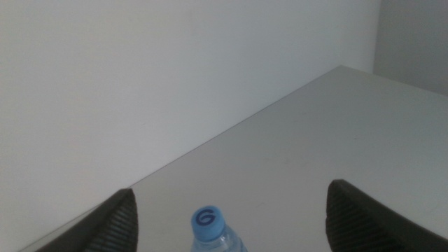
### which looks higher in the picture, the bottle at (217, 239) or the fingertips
In the picture, the fingertips appear higher than the bottle at (217, 239).

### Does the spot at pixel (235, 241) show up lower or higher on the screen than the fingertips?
The spot at pixel (235, 241) is lower in the picture.

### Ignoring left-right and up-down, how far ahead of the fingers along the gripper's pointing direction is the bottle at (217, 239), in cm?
The bottle at (217, 239): 14.2 centimeters.

